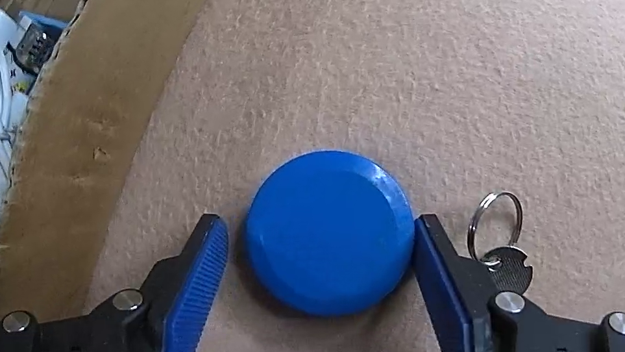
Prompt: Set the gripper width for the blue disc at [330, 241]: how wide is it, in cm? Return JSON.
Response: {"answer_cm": 4.9}

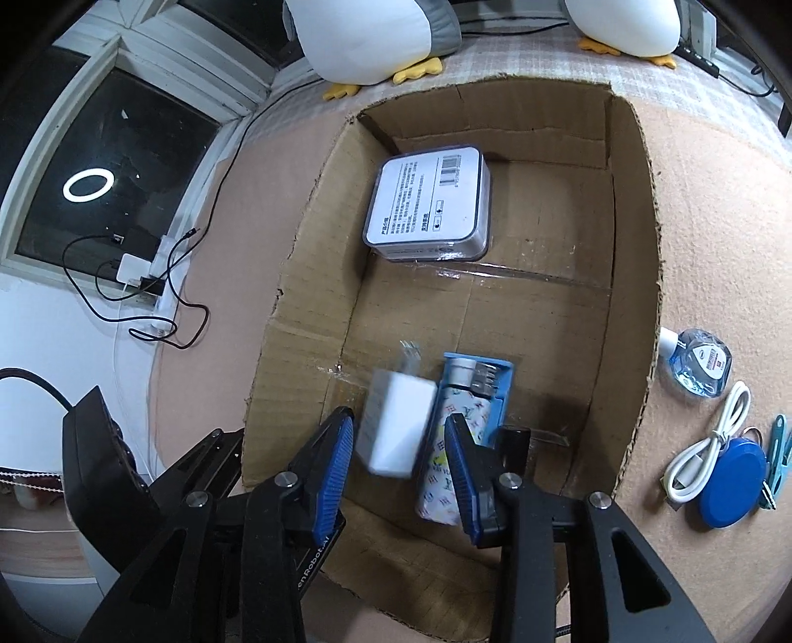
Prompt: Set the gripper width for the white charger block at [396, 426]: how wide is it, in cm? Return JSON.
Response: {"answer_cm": 3.2}

